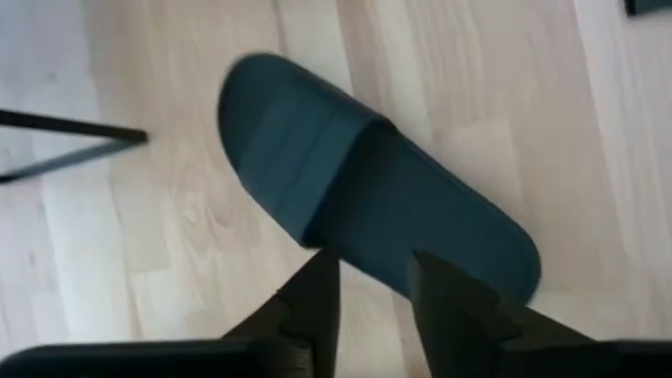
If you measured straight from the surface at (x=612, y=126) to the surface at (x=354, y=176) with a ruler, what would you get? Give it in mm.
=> 157mm
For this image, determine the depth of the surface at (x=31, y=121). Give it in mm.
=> 248mm
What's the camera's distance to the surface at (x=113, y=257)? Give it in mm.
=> 355mm
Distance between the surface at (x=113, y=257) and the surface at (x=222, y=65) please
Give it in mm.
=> 208mm
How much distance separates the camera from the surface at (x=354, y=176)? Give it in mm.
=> 249mm
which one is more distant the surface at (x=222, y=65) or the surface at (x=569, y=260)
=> The surface at (x=222, y=65)
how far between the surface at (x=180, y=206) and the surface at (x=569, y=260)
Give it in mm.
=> 295mm
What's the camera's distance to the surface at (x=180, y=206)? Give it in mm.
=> 326mm
